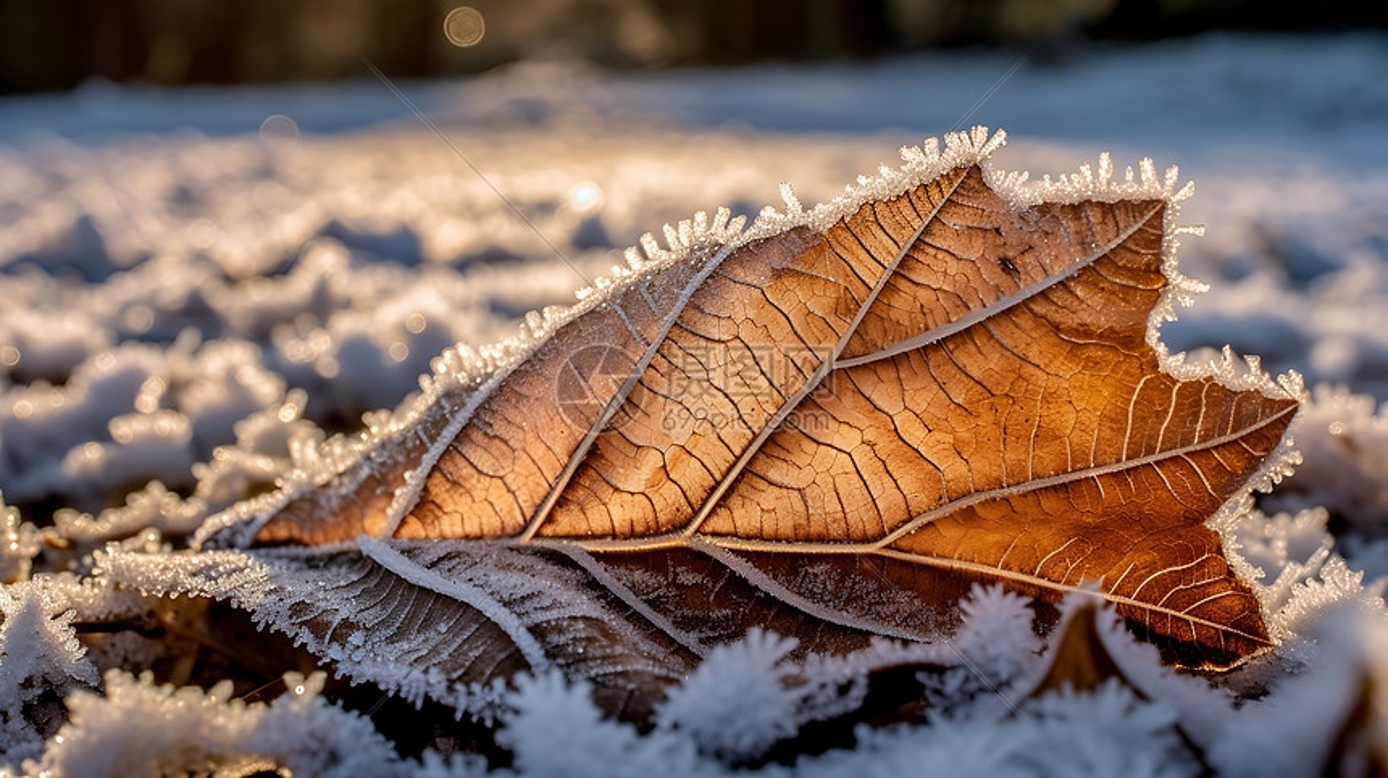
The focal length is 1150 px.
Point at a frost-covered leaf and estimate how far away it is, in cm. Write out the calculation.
Location: (796, 452)
Endpoints: (207, 541), (1296, 380)
Size in pixels = √((1296 - 207)² + (541 - 380)²) = 1101 px
Real size ≈ 9.5 cm
Distance from the camera = focal length × real size / size in pixels = 1150 × 9.5 / 1101 = 9.9 cm
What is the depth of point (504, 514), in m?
0.106
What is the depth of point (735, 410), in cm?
10.2
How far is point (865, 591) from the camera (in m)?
0.100
